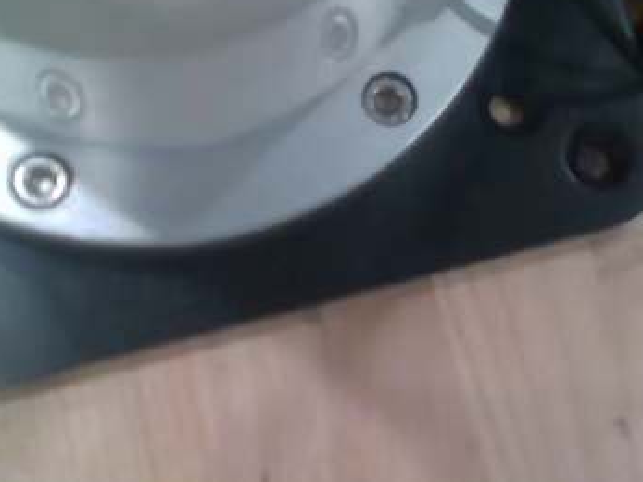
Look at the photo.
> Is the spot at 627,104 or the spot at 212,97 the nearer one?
the spot at 212,97
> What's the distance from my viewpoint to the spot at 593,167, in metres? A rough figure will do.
around 0.19 metres
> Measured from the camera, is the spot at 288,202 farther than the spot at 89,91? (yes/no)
yes
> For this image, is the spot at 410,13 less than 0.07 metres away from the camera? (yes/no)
no
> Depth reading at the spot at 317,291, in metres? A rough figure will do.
around 0.17 metres
